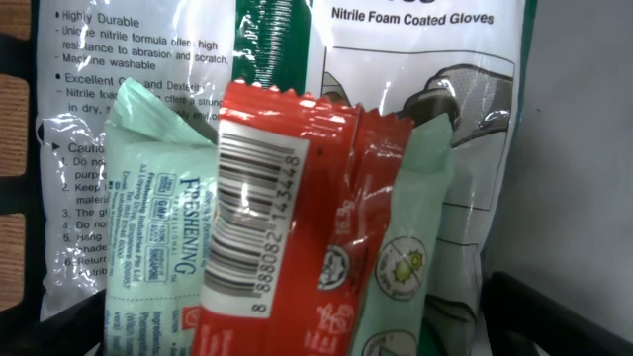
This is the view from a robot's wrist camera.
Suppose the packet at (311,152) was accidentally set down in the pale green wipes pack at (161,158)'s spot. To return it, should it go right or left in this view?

right

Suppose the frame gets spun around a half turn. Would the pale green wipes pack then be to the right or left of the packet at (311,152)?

right

